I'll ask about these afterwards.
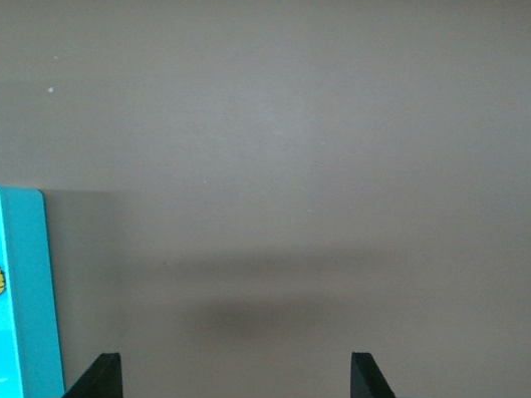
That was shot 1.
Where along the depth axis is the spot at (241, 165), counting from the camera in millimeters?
522 mm.
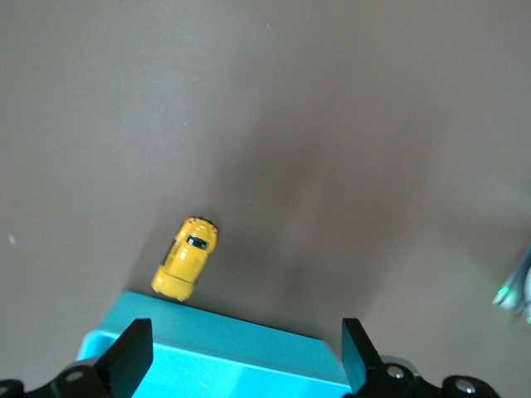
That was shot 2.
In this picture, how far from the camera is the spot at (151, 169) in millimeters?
375 mm.
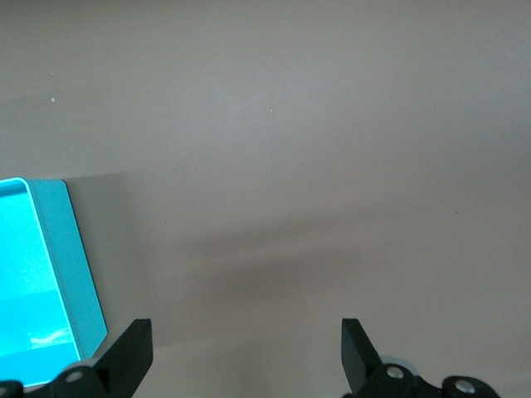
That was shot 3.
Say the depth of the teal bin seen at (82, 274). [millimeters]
556 mm.
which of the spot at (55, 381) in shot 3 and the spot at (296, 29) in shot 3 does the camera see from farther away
The spot at (296, 29) in shot 3.
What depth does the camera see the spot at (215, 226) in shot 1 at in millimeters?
527 mm.
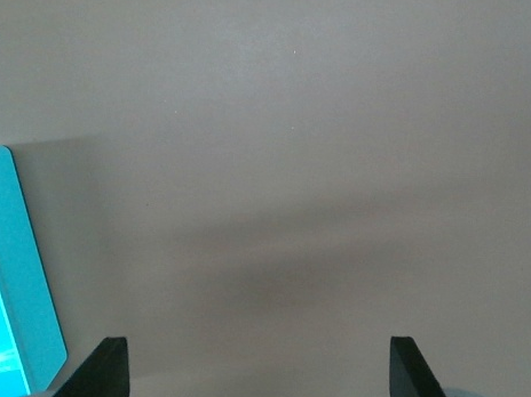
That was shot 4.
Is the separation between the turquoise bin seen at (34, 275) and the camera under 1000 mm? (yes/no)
Yes.
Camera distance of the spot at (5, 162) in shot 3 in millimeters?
553 mm.
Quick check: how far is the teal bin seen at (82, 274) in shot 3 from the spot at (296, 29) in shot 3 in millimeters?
551 mm.
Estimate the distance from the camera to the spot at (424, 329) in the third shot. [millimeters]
608 mm.
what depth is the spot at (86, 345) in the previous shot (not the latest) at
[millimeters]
522 mm.
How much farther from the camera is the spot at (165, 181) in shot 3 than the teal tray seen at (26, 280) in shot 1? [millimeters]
102 mm.
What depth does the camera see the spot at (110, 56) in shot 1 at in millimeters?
512 mm.
